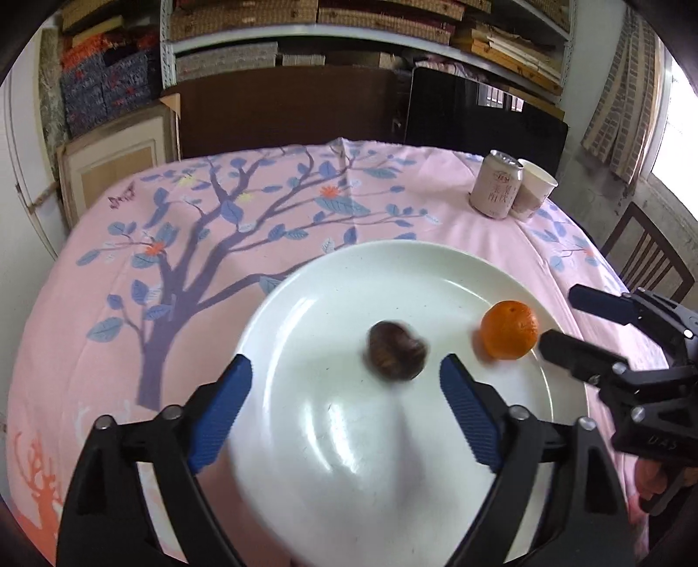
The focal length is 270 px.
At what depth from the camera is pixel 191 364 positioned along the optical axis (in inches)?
6.54

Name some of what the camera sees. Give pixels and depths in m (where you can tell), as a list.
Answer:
- drink can (496, 183): 0.305 m
- dark wrinkled fruit (396, 357): 0.157 m
- chair (645, 257)
- wide white plate (331, 479): 0.123 m
- paper cup (534, 188): 0.300 m
- orange (509, 329): 0.165 m

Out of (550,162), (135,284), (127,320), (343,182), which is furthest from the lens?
(550,162)

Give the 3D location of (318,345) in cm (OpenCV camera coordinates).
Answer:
(-1.8, 3.9, 17.7)

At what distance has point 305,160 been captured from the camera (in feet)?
1.25

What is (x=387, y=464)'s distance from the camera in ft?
0.44

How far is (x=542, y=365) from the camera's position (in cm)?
17.2

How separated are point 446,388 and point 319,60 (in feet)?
3.65

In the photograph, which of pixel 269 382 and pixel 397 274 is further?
pixel 397 274

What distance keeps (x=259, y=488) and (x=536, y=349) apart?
225mm

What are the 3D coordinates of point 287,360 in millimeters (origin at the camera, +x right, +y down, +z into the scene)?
(-37, 46, 163)

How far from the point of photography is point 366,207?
1.032 feet

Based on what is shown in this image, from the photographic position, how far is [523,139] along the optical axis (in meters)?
0.92

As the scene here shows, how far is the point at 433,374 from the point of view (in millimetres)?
175

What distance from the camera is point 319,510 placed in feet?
0.35

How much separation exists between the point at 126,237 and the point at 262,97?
0.80 m

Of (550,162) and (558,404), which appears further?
(550,162)

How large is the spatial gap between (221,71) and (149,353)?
1.01 m
